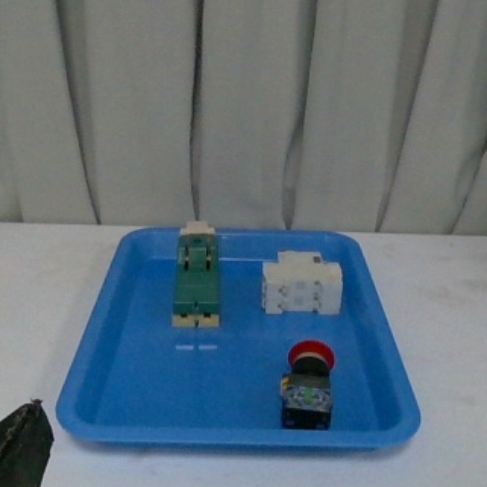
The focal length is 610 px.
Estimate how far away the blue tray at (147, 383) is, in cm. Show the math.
Physical size ≈ 26.2 cm
Edge pixels: (82, 337), (393, 341)
Size in the image = √((393 - 82)² + (341 - 337)²) = 311 px
Distance = focal length × physical size / size in the image = 610 × 26.2 / 311 = 51.4 cm
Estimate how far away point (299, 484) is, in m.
0.420
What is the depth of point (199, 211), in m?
0.735
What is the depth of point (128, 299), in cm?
60.2
